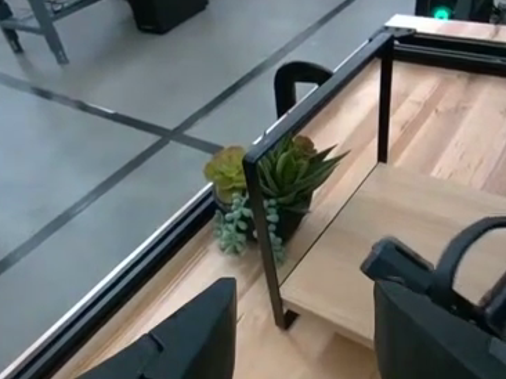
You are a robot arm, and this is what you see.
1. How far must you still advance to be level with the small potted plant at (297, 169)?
Close to 11.6in.
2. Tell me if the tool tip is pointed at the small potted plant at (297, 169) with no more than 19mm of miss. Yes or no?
No.
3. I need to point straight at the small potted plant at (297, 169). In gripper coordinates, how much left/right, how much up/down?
It's 0.5in to the right and 1.4in down in the gripper's frame.
